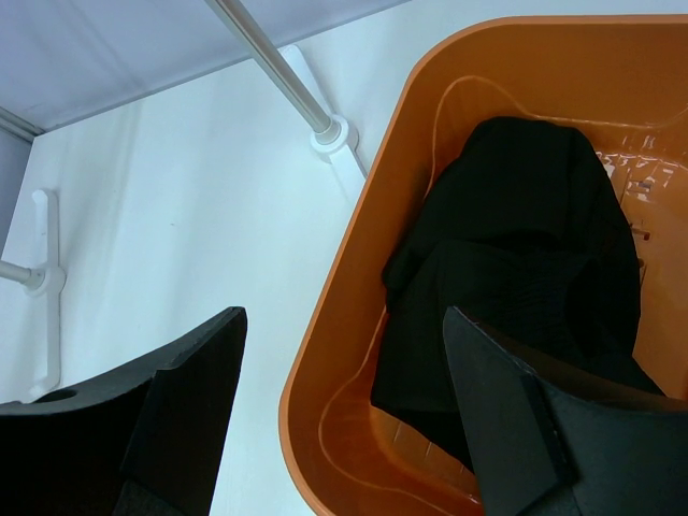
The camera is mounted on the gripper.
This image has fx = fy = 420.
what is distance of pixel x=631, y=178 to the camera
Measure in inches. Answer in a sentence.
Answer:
The z-distance from the camera to pixel x=631, y=178 is 15.1 inches.
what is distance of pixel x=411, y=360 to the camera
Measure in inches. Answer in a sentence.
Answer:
The z-distance from the camera to pixel x=411, y=360 is 12.6 inches.
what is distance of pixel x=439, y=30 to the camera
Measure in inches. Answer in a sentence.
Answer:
The z-distance from the camera to pixel x=439, y=30 is 21.7 inches.
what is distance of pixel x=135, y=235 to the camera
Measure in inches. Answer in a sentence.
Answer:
The z-distance from the camera to pixel x=135, y=235 is 25.3 inches.
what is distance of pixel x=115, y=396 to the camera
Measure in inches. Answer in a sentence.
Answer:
The z-distance from the camera to pixel x=115, y=396 is 2.8 inches.
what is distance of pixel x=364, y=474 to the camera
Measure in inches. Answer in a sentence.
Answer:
The z-distance from the camera to pixel x=364, y=474 is 12.6 inches.
